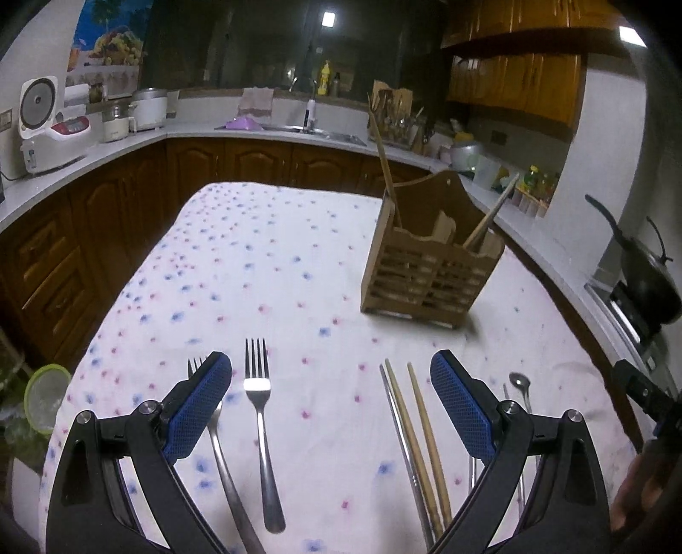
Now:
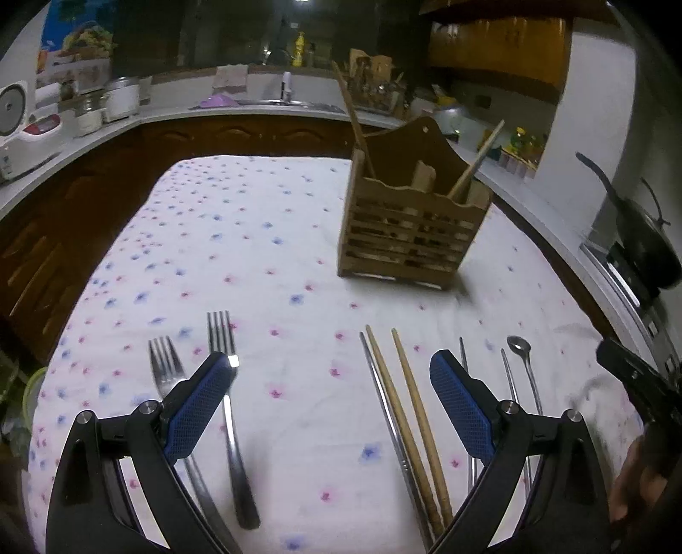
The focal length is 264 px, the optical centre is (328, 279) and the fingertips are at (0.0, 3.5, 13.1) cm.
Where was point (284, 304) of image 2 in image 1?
[313, 335]
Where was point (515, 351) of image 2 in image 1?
[516, 386]
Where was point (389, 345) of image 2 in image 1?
[405, 377]
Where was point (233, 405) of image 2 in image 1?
[266, 423]
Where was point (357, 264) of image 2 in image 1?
[379, 302]
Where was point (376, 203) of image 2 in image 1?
[401, 251]
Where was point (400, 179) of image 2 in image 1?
[422, 228]
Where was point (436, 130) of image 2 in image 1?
[458, 182]
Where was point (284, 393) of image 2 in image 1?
[312, 415]
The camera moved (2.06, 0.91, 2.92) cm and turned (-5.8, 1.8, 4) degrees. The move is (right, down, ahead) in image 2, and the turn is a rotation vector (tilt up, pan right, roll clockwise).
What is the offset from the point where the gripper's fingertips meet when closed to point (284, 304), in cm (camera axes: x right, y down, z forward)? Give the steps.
Match in image 1: (313, 335)
Lens distortion: small
Without the rotation = (313, 335) rotated by (5.8, -1.8, -4) degrees = (308, 309)
Shift in x = 308 - 284 = 24 px
Pixels from centre = 308 - 328 = -20 px
Depth = (focal length * move right - pixels from centre * move ahead) / shift = (264 * 2.06 - (-20) * 2.92) / 24 = (543.84 - (-58.4)) / 24 = 602.24 / 24 = 25.1 cm
Right of the camera = (x - centre x) * depth / focal length = (284 - 328) * 25.1 / 264 = -4.2 cm
Down from the camera = (y - centre y) * depth / focal length = (304 - 279) * 25.1 / 264 = 2.4 cm
From the fingertips = (right, down, depth) - fingertips = (-4.2, 2.4, 25.1) - (0.0, 3.5, 13.1) = (-4.2, -1.1, 12.0) cm
If I closed now, would that point be between the fingertips? no
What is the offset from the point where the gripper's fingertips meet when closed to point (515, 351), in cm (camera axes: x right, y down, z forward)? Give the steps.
Match in image 1: (516, 386)
Lens distortion: too large to triangulate
Depth by eye ≈ 24.3 cm
Right of the camera ≈ 22.0 cm
Down from the camera ≈ 8.4 cm
From the fingertips = (right, down, depth) - fingertips = (22.0, 8.4, 24.3) - (0.0, 3.5, 13.1) = (22.0, 4.9, 11.2) cm
If I closed now, would that point be between the fingertips? no
